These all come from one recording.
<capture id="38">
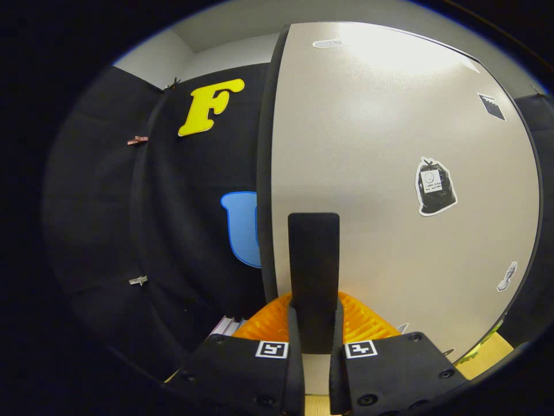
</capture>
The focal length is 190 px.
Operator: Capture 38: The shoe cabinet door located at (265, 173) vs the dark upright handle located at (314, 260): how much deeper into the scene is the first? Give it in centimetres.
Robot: 4.4 centimetres.
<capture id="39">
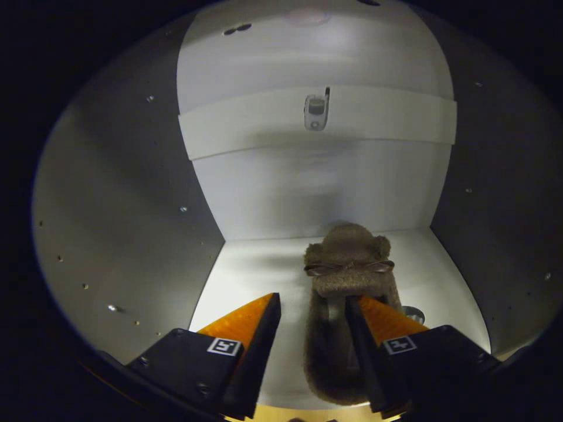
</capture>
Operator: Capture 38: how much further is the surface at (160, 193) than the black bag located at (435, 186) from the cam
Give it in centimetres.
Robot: 54.3 centimetres.
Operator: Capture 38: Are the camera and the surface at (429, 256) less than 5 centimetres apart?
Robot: No.
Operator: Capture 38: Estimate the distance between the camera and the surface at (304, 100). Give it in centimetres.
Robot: 14.0 centimetres.
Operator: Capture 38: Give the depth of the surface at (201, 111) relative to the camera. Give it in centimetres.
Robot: 64.2 centimetres.
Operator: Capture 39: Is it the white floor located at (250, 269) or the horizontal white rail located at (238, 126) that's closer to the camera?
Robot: The horizontal white rail.
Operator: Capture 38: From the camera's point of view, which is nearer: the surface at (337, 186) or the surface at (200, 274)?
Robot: The surface at (337, 186).
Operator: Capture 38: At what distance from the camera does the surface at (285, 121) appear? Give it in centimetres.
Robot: 14.5 centimetres.
